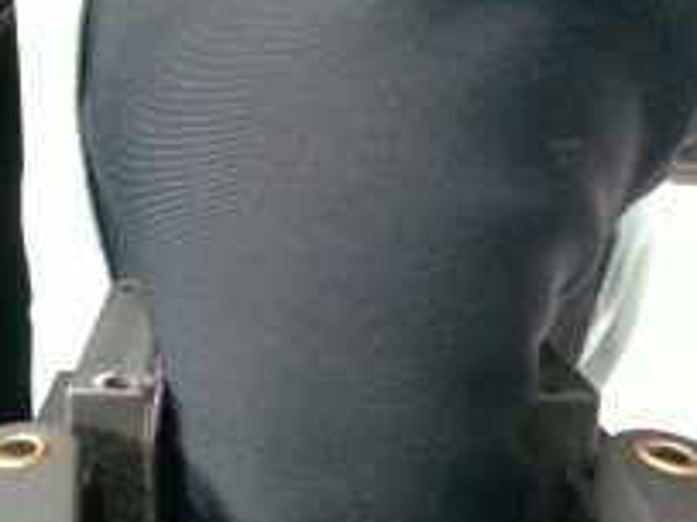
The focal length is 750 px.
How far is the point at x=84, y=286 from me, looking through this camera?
11 cm.

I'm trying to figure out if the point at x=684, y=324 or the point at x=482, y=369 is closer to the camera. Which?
The point at x=482, y=369.

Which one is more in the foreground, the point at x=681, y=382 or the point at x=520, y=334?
The point at x=520, y=334.

